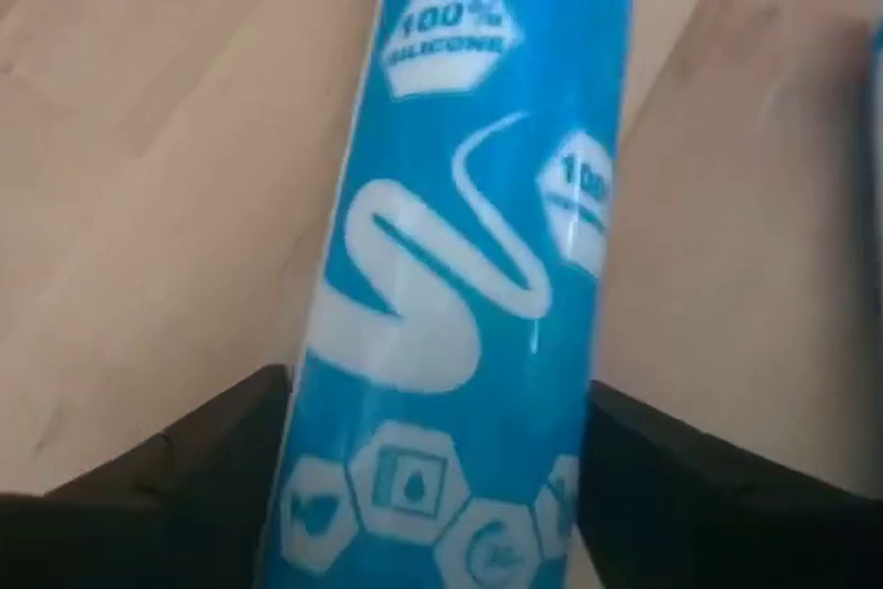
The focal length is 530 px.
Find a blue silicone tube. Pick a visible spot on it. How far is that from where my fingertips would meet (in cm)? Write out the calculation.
Where the fingertips would meet: pixel (418, 387), depth: about 10.9 cm
Blue silicone tube: pixel (427, 476), depth: about 7.4 cm
Ahead = object depth - fingertip depth = 7.4 - 10.9 = -3.5 cm
Right of the fingertips: about -0.2 cm
Down from the fingertips: about 0.7 cm
Straight-line distance = sqrt(ahead^2 + right^2 + down^2) = sqrt((-3.5)^2 + (-0.2)^2 + 0.7^2) = 3.6 cm
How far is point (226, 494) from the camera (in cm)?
7.2
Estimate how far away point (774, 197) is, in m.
0.124
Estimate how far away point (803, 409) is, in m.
0.116
